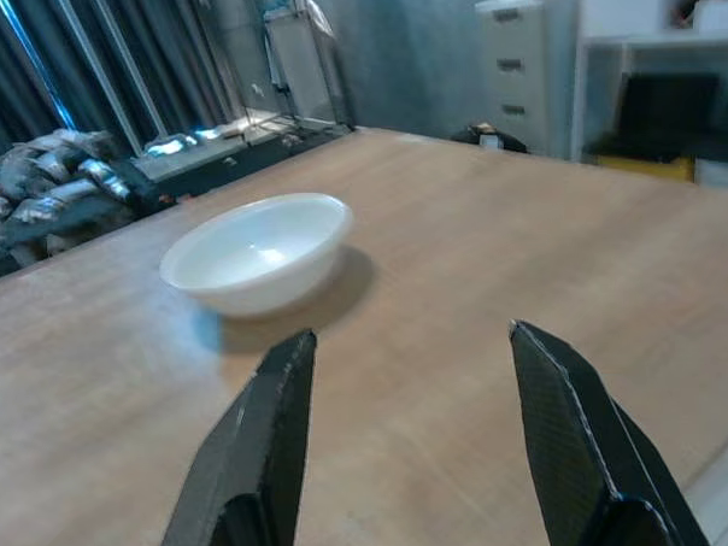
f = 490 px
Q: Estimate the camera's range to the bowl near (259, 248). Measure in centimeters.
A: 43.2 cm
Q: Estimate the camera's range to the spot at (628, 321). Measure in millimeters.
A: 263 mm
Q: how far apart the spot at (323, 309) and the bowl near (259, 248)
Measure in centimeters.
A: 11.5 cm
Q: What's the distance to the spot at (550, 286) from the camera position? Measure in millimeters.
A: 306 mm
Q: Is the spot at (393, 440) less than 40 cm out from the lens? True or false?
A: True
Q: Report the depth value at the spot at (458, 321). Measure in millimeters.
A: 300 mm
